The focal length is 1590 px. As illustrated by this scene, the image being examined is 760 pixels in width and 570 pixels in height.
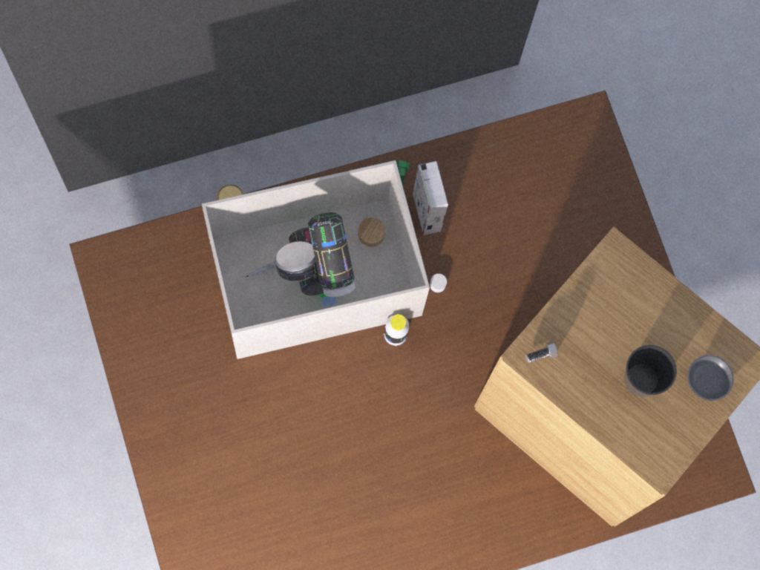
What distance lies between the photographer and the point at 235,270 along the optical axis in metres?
3.22

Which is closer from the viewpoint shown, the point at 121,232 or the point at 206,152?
the point at 121,232

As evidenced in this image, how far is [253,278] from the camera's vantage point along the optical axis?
3.22 metres

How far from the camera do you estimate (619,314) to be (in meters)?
2.75

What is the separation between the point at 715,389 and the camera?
2719 mm

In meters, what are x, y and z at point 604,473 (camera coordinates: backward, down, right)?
(-2.835, 0.336, 0.399)

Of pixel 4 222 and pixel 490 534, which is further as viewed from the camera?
pixel 4 222

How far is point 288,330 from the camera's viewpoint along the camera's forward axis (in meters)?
3.05

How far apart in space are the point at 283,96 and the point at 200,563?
1.22m

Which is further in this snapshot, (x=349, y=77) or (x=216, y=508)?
(x=349, y=77)

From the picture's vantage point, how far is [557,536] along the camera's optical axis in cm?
310.9

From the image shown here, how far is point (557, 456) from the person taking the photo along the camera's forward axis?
117.48 inches

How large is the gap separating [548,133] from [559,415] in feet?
2.62

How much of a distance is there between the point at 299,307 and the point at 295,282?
0.05m

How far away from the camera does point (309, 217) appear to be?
325.4 cm

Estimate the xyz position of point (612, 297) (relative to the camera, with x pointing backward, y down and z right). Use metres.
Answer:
(-2.758, 0.021, 0.403)

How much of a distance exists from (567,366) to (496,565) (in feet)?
1.82

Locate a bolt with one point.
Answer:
[402, 169]
